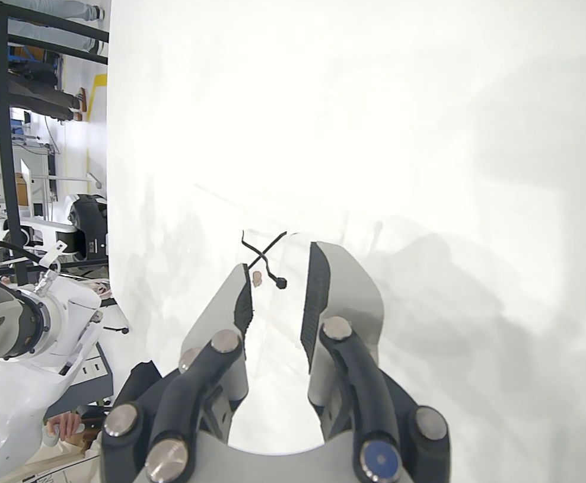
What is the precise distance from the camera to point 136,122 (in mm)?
343

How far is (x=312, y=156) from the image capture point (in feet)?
0.538

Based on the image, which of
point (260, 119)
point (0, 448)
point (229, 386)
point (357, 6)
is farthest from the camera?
point (0, 448)

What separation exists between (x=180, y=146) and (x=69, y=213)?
1.942m

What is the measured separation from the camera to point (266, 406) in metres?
0.225

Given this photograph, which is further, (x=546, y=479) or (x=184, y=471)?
(x=546, y=479)

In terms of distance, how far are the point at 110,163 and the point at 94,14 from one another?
6.044ft

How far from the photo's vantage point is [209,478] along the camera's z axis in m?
0.054

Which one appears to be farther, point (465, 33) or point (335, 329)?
point (465, 33)

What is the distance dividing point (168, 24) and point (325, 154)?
242 mm

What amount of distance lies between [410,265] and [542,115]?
0.243 feet

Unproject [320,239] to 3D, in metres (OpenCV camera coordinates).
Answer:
(0.016, -0.003, 0.166)

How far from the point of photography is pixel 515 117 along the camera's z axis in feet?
0.318

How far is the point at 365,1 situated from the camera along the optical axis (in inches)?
5.12

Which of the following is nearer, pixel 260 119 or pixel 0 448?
pixel 260 119

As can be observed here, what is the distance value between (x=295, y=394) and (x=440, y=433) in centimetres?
15.3

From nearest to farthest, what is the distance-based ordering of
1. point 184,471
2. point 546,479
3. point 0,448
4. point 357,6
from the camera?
point 184,471 → point 546,479 → point 357,6 → point 0,448

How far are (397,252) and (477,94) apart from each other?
71 millimetres

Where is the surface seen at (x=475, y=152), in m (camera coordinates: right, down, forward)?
(0.071, -0.035, 0.107)

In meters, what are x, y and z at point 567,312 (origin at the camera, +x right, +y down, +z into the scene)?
(0.095, 0.024, 0.093)

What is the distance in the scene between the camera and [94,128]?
1880 mm

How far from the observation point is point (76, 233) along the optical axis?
169.4 cm

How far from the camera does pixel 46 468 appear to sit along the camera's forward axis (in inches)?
31.11
